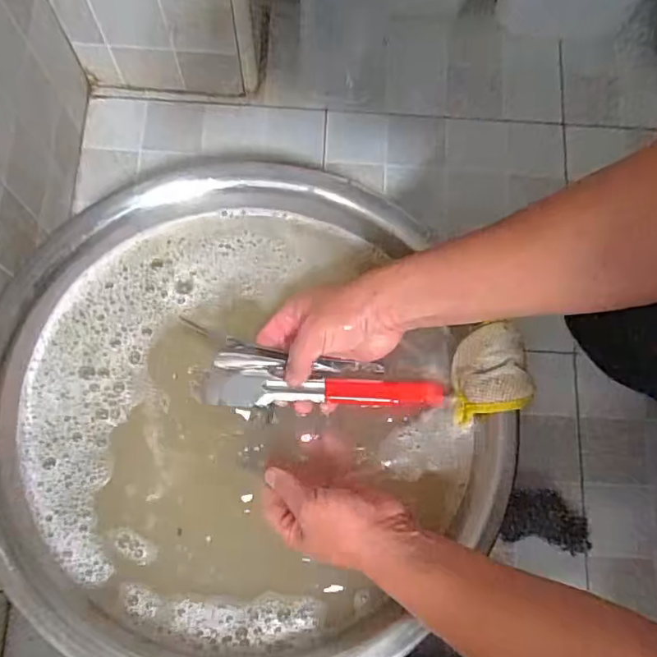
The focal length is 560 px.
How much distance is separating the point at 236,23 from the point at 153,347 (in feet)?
1.212

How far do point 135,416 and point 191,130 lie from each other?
0.402 metres

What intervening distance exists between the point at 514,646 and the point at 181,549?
0.273 m

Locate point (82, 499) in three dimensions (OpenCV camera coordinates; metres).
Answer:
(-0.217, 0.152, 0.468)

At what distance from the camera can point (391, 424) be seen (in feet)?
1.646

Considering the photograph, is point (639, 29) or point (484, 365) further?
point (639, 29)

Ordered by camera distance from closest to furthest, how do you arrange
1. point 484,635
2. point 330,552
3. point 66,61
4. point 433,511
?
point 484,635 → point 330,552 → point 433,511 → point 66,61

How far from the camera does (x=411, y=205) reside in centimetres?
70.8

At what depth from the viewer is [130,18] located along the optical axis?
62.3 cm

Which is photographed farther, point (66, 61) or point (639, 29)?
point (639, 29)

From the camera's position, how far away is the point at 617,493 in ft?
1.979

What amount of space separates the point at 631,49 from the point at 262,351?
63.0cm

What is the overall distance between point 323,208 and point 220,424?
0.227 metres

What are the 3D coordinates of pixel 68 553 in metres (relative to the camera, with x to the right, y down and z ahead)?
(-0.223, 0.193, 0.450)

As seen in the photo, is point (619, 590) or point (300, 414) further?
point (619, 590)

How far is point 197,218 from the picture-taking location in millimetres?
548

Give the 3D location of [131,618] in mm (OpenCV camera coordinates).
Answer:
(-165, 244, 436)

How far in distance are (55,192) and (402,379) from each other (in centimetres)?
42.3

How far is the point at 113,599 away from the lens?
0.442m

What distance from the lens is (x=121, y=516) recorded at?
0.464 m

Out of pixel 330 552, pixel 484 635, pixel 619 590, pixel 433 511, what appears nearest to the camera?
pixel 484 635

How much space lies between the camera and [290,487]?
452 millimetres

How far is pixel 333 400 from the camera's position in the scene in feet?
1.650
